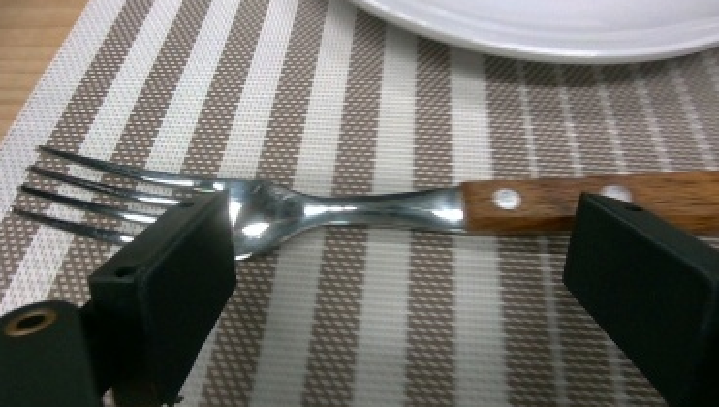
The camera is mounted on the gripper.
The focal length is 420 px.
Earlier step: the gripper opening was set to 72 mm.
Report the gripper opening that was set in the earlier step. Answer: The gripper opening was set to 72 mm.
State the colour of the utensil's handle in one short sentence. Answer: The handle is brown.
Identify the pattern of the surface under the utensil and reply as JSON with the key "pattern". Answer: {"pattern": "striped"}
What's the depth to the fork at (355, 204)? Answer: roughly 11 centimetres
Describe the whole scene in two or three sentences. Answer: A fork with a wooden handle lies across a striped brown and white placemat. The edge of a white dish shows at the top, and two black gripper fingers reach in from the bottom corners.
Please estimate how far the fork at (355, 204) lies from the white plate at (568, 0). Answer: roughly 11 centimetres
